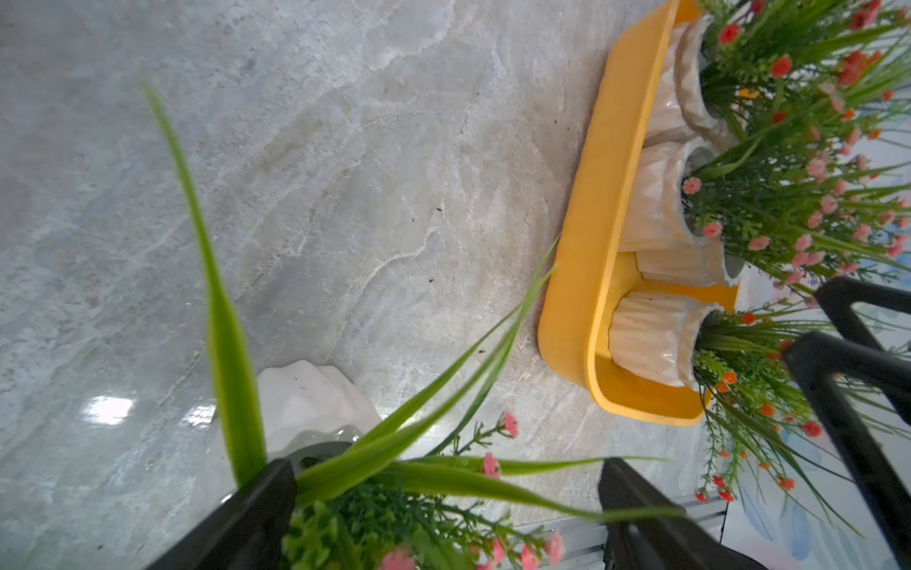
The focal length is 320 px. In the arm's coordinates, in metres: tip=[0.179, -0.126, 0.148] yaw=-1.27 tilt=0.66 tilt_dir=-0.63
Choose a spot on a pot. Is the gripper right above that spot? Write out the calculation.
Pot: at (656, 323)
Going straight down, the gripper lands at: (341, 354)
Error right in the image ≈ 0.297 m
Error up in the image ≈ -0.004 m
Image right, in the arm's axes = (cos(yaw), sin(yaw)) = (cos(-1.27), sin(-1.27)) = (0.296, -0.955)
Image up, in the arm's axes = (-sin(yaw), cos(yaw)) = (0.955, 0.296)
Move = error right * image right + error up * image up = 0.297 * (0.296, -0.955) + (-0.004) * (0.955, 0.296) = (0.084, -0.285) m
New position = tip + move = (0.179, -0.126) + (0.084, -0.285) = (0.263, -0.411) m
Length of the move = sqrt(0.084^2 + (-0.285)^2) = 0.297 m
Lined up (within 0.02 m)? 0.297 >= 0.02, so no
